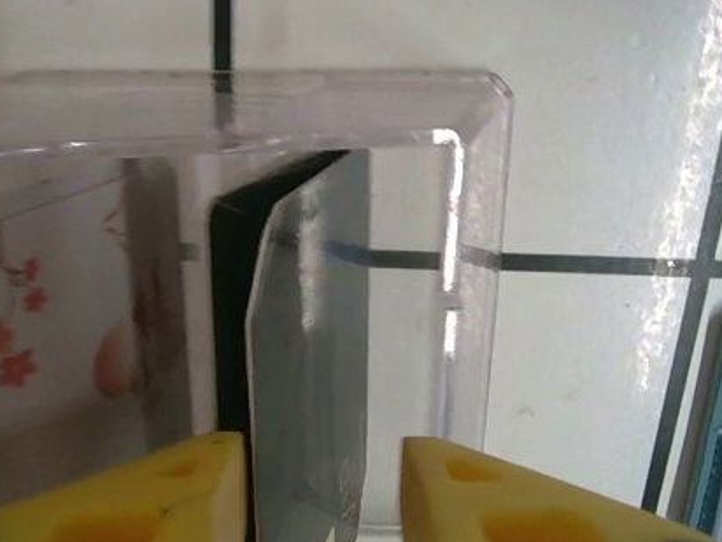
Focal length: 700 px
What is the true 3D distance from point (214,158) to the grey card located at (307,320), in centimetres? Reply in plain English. Measured point to point, point (214,158) and the grey card located at (307,320) are 3.7 centimetres apart.
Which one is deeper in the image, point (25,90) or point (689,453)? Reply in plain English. Comparing how far point (689,453) and point (25,90) are from the camera, the farther is point (689,453).
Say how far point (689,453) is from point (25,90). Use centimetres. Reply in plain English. The 3D distance between point (689,453) and point (25,90) comes to 16.4 centimetres.
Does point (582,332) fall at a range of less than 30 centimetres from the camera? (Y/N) Y
